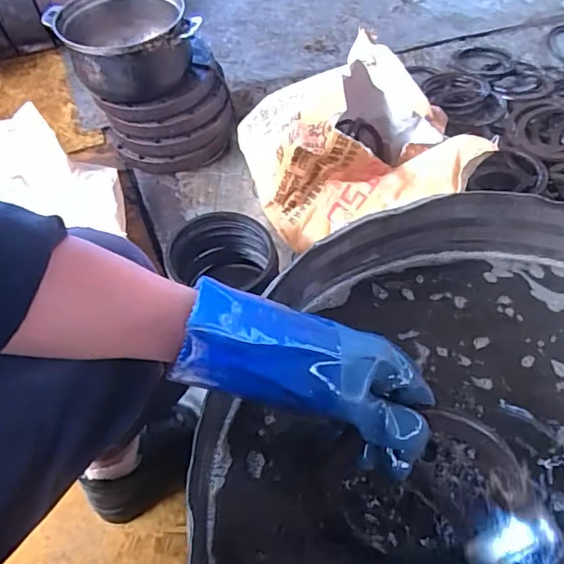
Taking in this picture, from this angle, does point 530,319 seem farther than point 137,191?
No

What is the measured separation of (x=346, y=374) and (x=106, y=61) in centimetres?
73.3

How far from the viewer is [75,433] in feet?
1.484

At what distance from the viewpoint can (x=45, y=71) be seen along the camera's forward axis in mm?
1260

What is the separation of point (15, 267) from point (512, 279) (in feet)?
1.559

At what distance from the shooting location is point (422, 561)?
43.3 cm

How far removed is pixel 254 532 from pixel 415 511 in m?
0.140

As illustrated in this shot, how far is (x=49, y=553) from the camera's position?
730 mm

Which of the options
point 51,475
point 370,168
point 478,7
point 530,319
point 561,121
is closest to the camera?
point 51,475

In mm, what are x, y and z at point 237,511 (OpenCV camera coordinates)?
(-36, 197, 464)

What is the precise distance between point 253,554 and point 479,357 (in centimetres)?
27.9

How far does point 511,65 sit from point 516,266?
0.684 m

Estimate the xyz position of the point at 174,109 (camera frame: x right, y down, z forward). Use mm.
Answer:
(-185, -308, 939)

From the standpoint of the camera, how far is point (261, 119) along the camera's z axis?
949 millimetres

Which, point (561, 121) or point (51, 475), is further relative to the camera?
point (561, 121)

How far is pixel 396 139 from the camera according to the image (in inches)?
36.57

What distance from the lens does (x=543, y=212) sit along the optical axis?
50.5cm

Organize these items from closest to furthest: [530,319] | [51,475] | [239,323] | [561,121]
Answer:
[239,323] < [51,475] < [530,319] < [561,121]

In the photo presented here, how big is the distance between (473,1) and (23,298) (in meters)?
1.316

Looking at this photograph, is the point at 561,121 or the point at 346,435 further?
the point at 561,121

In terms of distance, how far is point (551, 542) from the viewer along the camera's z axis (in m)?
0.350

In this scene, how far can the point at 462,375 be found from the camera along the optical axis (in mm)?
513

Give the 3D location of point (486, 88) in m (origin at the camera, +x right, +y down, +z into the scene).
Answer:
(0.416, -0.392, 1.020)
